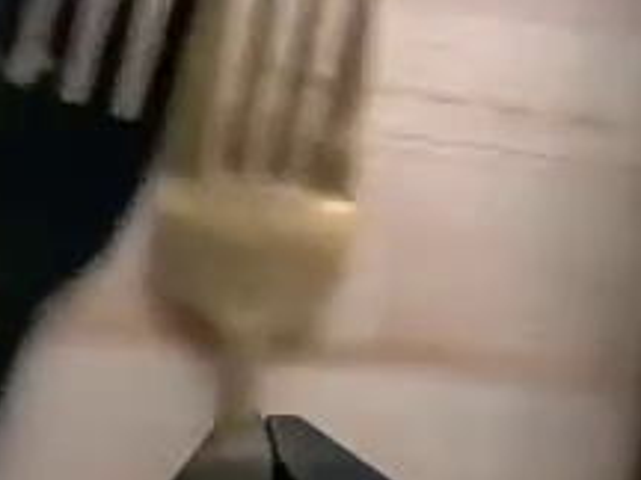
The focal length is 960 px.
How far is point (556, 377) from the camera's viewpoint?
0.445 ft

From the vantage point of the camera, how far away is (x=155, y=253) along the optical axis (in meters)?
0.119

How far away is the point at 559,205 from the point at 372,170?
2.6 centimetres

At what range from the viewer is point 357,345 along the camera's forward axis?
12.8cm

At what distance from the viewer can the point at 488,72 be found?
5.02 inches

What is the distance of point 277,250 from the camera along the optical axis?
0.394 feet

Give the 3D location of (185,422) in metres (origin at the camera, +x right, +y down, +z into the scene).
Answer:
(-0.018, 0.024, 0.124)

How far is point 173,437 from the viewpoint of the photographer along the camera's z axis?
0.124m

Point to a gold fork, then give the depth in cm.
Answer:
[253,197], 11.9 cm

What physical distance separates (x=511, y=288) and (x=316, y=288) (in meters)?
0.027

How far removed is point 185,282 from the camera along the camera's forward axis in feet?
0.391

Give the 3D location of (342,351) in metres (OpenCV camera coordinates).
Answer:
(0.003, 0.015, 0.128)

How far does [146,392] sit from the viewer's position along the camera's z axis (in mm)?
122
